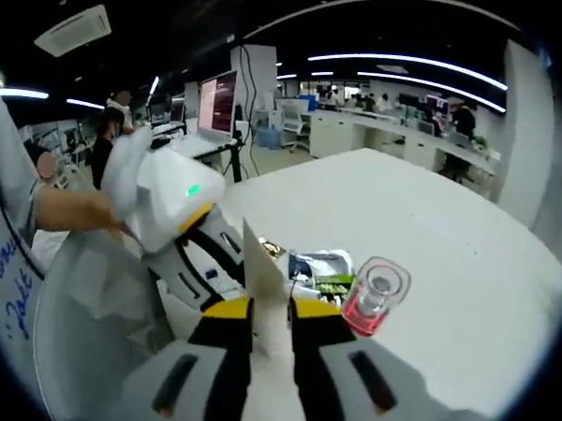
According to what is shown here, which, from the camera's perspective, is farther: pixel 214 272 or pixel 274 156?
pixel 274 156

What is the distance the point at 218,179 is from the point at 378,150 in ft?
11.447

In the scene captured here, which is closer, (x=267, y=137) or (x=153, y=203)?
(x=153, y=203)

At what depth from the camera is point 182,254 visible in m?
0.152

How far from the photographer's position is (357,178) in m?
0.668

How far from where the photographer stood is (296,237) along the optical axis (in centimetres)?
40.5

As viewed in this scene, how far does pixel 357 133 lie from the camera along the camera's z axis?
251.5 centimetres

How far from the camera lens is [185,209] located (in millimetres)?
103

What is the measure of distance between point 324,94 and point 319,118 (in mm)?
2479

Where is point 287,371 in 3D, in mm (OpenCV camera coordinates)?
(10, 197, 180)

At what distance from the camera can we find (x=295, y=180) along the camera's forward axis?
2.130 ft

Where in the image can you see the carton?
(261, 262)

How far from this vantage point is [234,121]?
55.6 cm

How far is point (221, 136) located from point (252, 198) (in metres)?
0.261

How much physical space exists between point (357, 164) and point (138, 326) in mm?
905

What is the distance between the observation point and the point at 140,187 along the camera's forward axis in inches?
3.62

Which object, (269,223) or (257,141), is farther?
(257,141)

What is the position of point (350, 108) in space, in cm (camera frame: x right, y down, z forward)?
(182.2, -263.8, 437.3)

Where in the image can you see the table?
[444, 220]
